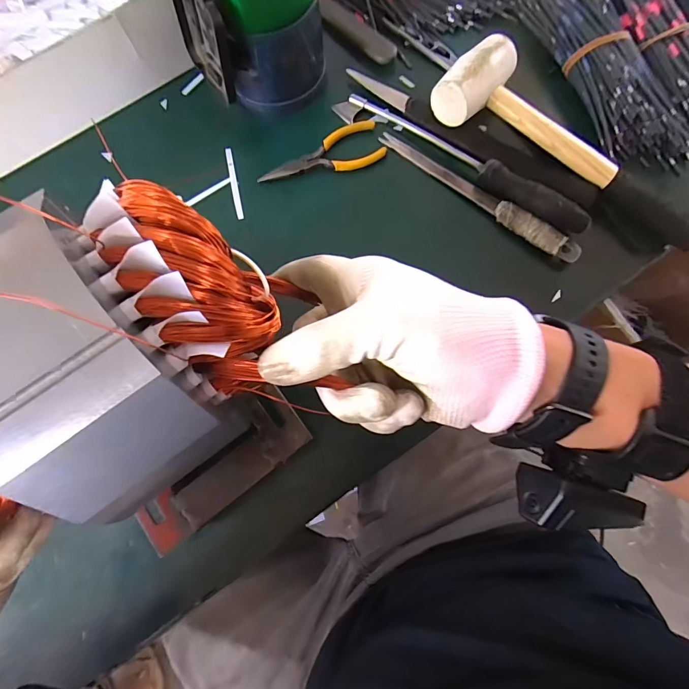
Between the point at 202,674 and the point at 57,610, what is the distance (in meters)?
0.205

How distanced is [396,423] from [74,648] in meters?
0.296

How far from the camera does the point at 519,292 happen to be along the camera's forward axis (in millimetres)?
350

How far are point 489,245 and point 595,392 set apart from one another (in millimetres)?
212

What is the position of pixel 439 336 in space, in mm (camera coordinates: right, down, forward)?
(40, -4, 164)

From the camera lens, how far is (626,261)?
1.139 ft

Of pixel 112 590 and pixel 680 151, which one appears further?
pixel 680 151

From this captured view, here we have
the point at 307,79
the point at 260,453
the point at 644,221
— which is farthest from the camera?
the point at 307,79

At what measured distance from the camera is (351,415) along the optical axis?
0.192m

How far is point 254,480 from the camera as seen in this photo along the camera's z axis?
0.923 ft

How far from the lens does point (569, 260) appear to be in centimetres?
33.5

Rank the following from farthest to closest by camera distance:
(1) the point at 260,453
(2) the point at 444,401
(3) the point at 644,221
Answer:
(3) the point at 644,221 → (1) the point at 260,453 → (2) the point at 444,401

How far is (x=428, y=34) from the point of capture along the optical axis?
1.333 ft

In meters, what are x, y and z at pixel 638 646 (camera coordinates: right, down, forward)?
(0.198, 0.203, 0.263)

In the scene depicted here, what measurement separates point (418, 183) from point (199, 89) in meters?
0.254

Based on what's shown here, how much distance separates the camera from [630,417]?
7.25 inches

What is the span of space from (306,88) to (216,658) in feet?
1.933

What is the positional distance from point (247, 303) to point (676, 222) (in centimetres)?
36.5

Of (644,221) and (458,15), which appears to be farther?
(458,15)

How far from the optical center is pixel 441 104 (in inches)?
13.78

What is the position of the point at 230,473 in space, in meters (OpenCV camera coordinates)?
(-0.082, 0.093, 0.280)

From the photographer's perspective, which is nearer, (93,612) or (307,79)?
(93,612)

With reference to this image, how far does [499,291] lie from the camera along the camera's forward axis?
35.6 cm
